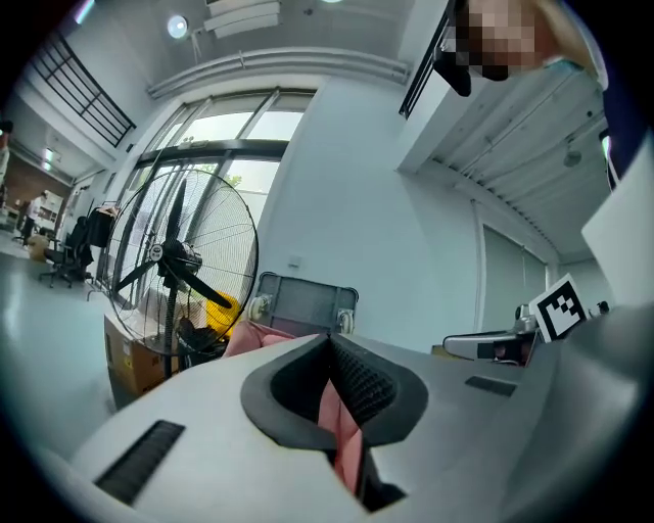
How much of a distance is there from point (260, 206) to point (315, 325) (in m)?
1.438

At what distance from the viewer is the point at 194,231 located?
4.841 ft

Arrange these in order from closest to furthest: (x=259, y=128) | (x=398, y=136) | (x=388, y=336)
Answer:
1. (x=388, y=336)
2. (x=398, y=136)
3. (x=259, y=128)

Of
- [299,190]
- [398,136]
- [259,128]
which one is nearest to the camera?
[299,190]

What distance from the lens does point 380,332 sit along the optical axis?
46.25 inches

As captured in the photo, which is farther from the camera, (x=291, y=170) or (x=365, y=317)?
(x=291, y=170)

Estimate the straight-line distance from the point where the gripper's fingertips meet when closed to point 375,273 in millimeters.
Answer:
1212

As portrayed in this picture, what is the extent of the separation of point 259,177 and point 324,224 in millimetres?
1208

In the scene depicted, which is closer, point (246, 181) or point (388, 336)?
point (388, 336)

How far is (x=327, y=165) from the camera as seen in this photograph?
4.599ft

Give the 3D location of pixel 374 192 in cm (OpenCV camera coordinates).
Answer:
(45.6, -64.7, 137.8)

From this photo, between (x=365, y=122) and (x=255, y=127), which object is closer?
(x=365, y=122)

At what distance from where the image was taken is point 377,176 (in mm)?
1414

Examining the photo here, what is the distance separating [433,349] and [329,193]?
1.756 meters

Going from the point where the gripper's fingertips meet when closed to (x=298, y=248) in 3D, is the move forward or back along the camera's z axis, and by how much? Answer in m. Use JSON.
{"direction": "forward", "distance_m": 1.132}

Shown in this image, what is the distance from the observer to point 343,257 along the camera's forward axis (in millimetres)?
1255

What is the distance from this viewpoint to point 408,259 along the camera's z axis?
50.94 inches

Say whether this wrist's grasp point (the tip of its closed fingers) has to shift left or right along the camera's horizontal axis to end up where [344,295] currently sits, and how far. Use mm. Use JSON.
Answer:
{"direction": "right", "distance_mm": 114}

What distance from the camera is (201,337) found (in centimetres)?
87.9

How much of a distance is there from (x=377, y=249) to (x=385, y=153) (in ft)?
3.769

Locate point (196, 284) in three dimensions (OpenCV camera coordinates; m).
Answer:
(-0.491, 0.093, 0.479)

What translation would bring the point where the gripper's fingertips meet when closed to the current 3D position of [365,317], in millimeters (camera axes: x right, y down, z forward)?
(303, 412, 1079)

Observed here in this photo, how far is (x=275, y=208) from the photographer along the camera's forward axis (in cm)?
128.9

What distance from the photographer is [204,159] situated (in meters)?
1.705

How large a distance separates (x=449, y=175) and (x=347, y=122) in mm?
1396

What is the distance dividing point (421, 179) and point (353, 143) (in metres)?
0.863

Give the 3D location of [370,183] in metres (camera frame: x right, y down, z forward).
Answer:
(0.426, -0.751, 1.393)
